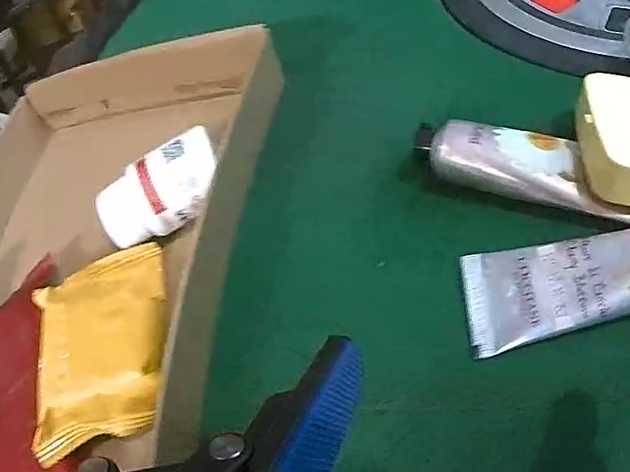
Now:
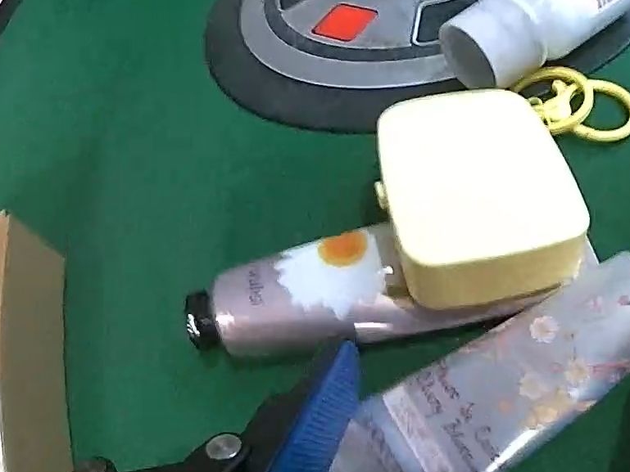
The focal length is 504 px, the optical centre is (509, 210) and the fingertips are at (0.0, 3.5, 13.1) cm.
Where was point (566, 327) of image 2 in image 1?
out of view
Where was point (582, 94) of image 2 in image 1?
out of view
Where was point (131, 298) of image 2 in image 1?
[349, 122]
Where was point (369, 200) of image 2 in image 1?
[562, 118]
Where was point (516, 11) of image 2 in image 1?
out of view
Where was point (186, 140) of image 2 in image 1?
[416, 37]
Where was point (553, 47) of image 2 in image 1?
out of view
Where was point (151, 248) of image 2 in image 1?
[376, 95]
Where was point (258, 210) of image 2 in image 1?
[472, 97]
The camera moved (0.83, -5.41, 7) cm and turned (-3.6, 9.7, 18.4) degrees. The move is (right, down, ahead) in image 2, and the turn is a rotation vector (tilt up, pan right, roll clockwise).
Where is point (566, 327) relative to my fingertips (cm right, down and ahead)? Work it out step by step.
Match in image 1: out of view, so can't triangulate
Depth by eye ≈ 11.4 cm
Right of the camera = (x - centre x) × depth / focal length = (566 - 509) × 11.4 / 504 = 1.3 cm
Down from the camera = (y - centre y) × depth / focal length = (327 - 210) × 11.4 / 504 = 2.6 cm
Offset = (right, down, depth) - fingertips = (1.3, 2.6, 11.4) - (0.0, 3.5, 13.1) = (1.3, -0.9, -1.7) cm
Would closing now pinch that exact spot? maybe
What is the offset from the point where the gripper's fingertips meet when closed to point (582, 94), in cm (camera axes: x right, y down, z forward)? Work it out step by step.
Match in image 1: out of view, so can't triangulate
Depth by eye ≈ 16.9 cm
Right of the camera = (x - centre x) × depth / focal length = (582 - 509) × 16.9 / 504 = 2.4 cm
Down from the camera = (y - centre y) × depth / focal length = (94 - 210) × 16.9 / 504 = -3.9 cm
Offset = (right, down, depth) - fingertips = (2.4, -3.9, 16.9) - (0.0, 3.5, 13.1) = (2.4, -7.4, 3.8) cm
Would closing now pinch that exact spot? no
